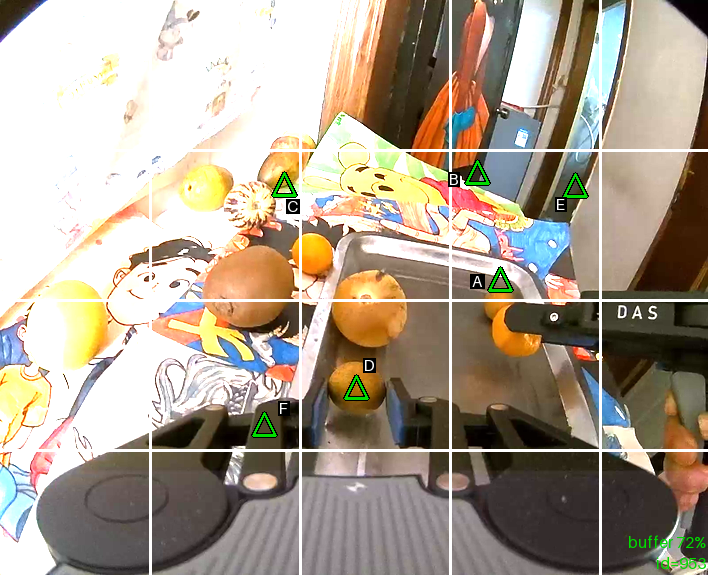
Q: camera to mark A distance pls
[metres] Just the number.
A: 0.316
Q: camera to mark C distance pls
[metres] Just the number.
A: 0.415
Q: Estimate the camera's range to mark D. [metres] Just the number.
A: 0.142
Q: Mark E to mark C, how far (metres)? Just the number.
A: 2.265
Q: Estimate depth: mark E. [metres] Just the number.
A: 1.824
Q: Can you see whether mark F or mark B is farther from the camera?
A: mark B
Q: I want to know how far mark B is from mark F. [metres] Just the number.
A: 1.527
